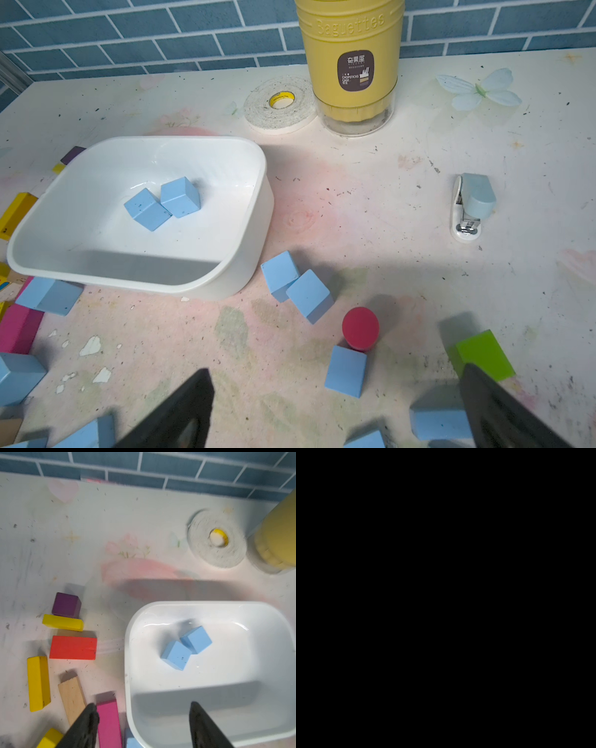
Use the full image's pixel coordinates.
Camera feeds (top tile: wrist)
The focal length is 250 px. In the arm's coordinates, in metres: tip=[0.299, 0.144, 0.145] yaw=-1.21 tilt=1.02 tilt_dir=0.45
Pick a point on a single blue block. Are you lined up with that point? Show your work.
Single blue block: at (346, 372)
Where the gripper would land if it went straight down: (355, 388)
Offset right in the image ≈ -0.007 m
Offset up in the image ≈ 0.011 m
Image right, in the arm's axes = (cos(yaw), sin(yaw)) = (cos(-1.21), sin(-1.21)) = (0.353, -0.936)
Image up, in the arm's axes = (-sin(yaw), cos(yaw)) = (0.936, 0.353)
Move = offset right × image right + offset up × image up = -0.007 × (0.353, -0.936) + 0.011 × (0.936, 0.353) = (0.008, 0.010) m
New position = tip + move = (0.299, 0.144) + (0.008, 0.010) = (0.307, 0.154) m
Distance to move = √(0.008² + 0.010²) = 0.013 m
Lined up (within 0.02 m)? 0.013 < 0.02, so yes
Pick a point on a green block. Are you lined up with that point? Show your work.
Green block: at (484, 355)
Where the gripper would land if it went straight down: (355, 388)
Offset right in the image ≈ 0.095 m
Offset up in the image ≈ 0.021 m
Image right, in the arm's axes = (cos(yaw), sin(yaw)) = (cos(-1.21), sin(-1.21)) = (0.353, -0.936)
Image up, in the arm's axes = (-sin(yaw), cos(yaw)) = (0.936, 0.353)
Move = offset right × image right + offset up × image up = 0.095 × (0.353, -0.936) + 0.021 × (0.936, 0.353) = (0.053, -0.082) m
New position = tip + move = (0.299, 0.144) + (0.053, -0.082) = (0.352, 0.062) m
Distance to move = √(0.053² + (-0.082)²) = 0.098 m
Lined up (within 0.02 m)? 0.098 ≥ 0.02, so no
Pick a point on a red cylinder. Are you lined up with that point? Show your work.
Red cylinder: at (359, 328)
Where the gripper would land if it went straight down: (355, 388)
Offset right in the image ≈ 0.006 m
Offset up in the image ≈ 0.038 m
Image right, in the arm's axes = (cos(yaw), sin(yaw)) = (cos(-1.21), sin(-1.21)) = (0.353, -0.936)
Image up, in the arm's axes = (-sin(yaw), cos(yaw)) = (0.936, 0.353)
Move = offset right × image right + offset up × image up = 0.006 × (0.353, -0.936) + 0.038 × (0.936, 0.353) = (0.038, 0.008) m
New position = tip + move = (0.299, 0.144) + (0.038, 0.008) = (0.337, 0.152) m
Distance to move = √(0.038² + 0.008²) = 0.039 m
Lined up (within 0.02 m)? 0.039 ≥ 0.02, so no
